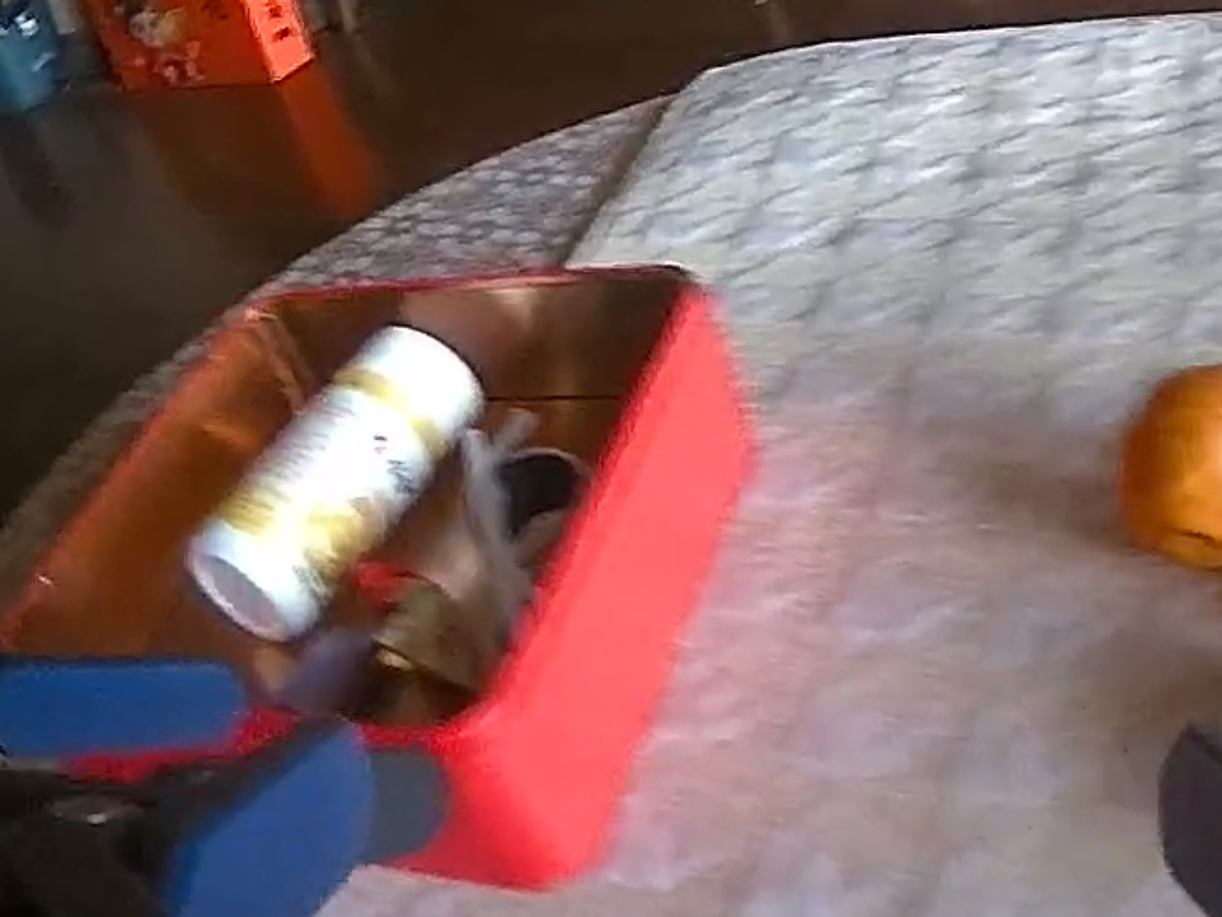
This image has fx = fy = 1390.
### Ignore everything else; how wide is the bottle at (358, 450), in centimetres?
roughly 4.6 centimetres

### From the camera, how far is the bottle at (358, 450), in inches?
roughly 16.8 inches

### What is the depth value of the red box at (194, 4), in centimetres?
roughly 225.7 centimetres

